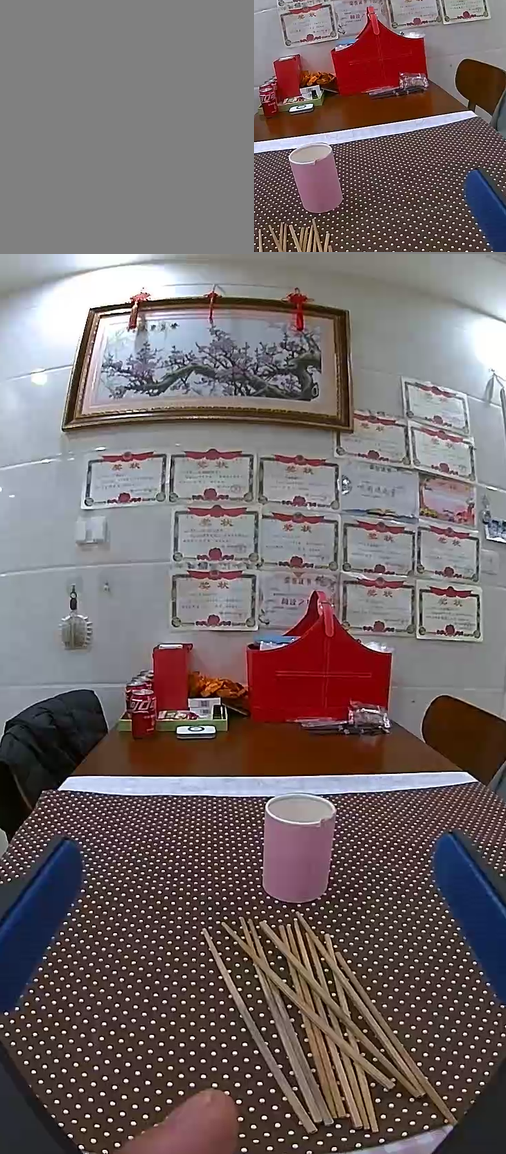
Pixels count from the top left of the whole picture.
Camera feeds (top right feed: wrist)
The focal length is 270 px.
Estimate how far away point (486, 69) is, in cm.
101.9
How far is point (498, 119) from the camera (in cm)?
77.2
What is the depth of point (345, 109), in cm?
102.3
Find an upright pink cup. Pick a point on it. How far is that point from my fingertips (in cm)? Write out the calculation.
Where the fingertips would meet: pixel (359, 169), depth ≈ 12.9 cm
Upright pink cup: pixel (315, 178), depth ≈ 44.3 cm
Ahead = object depth - fingertip depth = 44.3 - 12.9 = 31.4 cm
Right of the fingertips ≈ -7.2 cm
Down from the fingertips ≈ 10.5 cm
Distance = sqrt(ahead^2 + right^2 + down^2) = sqrt(31.4^2 + (-7.2)^2 + 10.5^2) = 33.9 cm
